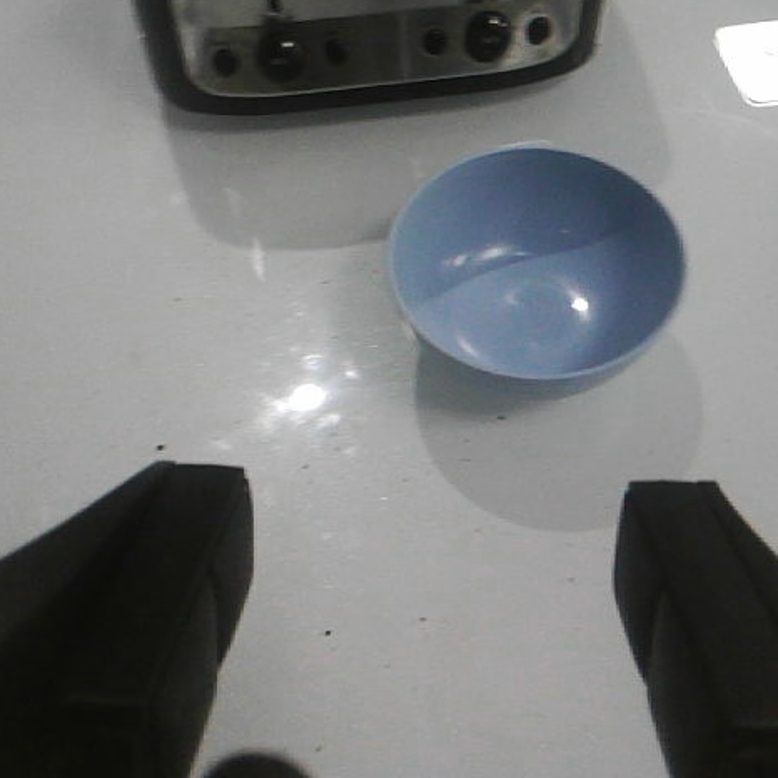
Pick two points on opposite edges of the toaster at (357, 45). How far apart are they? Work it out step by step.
Actual size ≈ 25.3 cm
Edges: (147, 45), (593, 45)
Apparent size = 593 − 147 = 446 px
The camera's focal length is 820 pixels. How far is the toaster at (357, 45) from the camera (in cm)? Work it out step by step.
Depth = focal length × actual size / apparent size = 820 × 25.3 / 446 = 46.5 cm
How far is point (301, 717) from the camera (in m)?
0.312
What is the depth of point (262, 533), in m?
0.352
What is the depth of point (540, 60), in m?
0.482
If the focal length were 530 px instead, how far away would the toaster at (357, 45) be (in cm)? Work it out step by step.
Depth = focal length × actual size / apparent size = 530 × 25.3 / 446 = 30.1 cm
